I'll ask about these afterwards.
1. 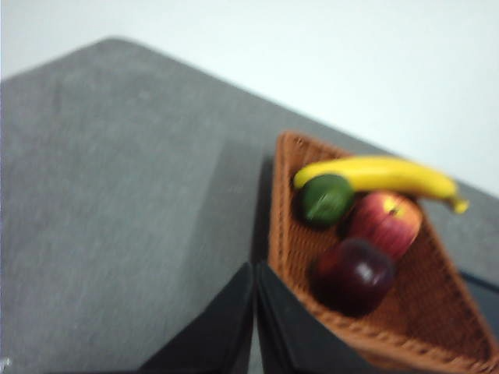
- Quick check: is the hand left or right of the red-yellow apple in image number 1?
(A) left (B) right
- (A)
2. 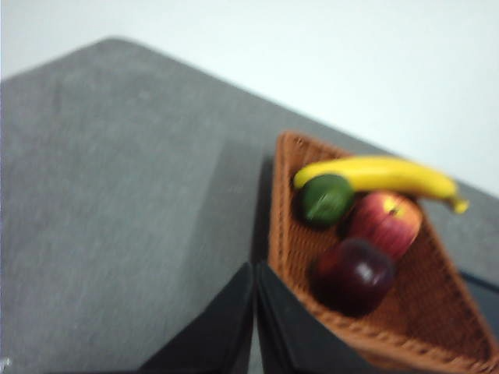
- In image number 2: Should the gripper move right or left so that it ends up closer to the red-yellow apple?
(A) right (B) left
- (A)
